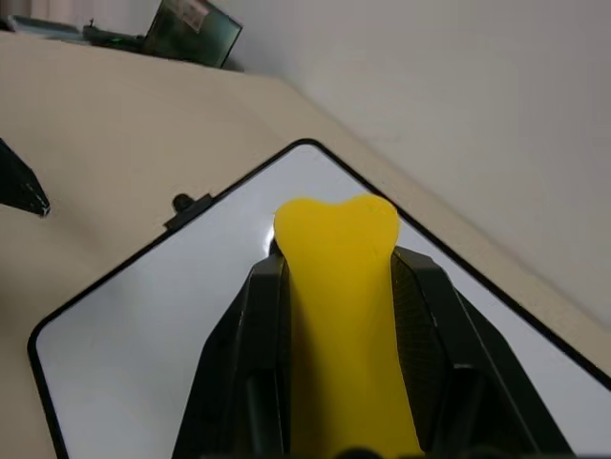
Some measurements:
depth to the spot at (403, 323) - 84 millimeters
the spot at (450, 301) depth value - 69 millimeters
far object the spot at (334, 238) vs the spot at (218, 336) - the spot at (334, 238)
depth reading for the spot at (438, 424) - 65 millimeters
